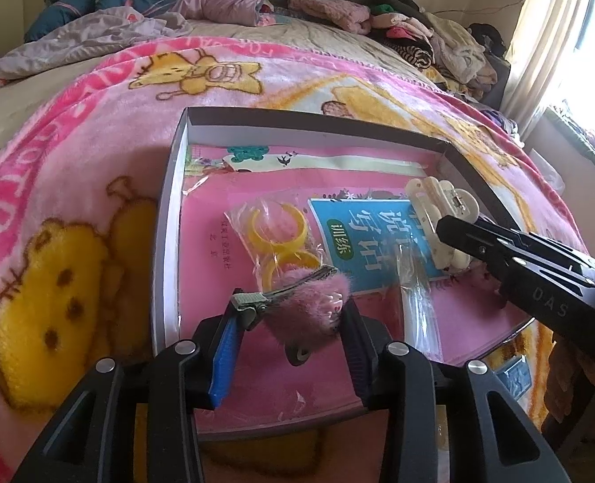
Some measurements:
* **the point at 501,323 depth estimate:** 17.9 cm
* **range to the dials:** Dials not found
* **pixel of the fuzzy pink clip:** 306,305
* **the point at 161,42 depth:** 36.4 cm
